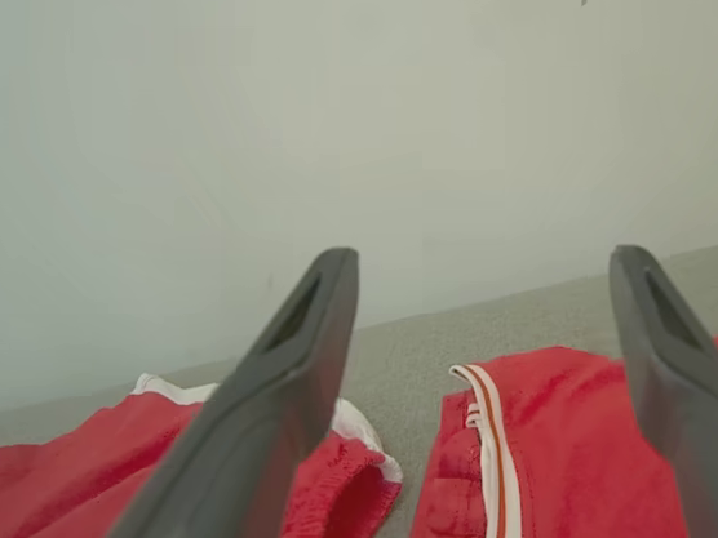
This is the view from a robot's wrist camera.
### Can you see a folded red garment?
yes

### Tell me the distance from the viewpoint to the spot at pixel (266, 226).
approximately 676 mm

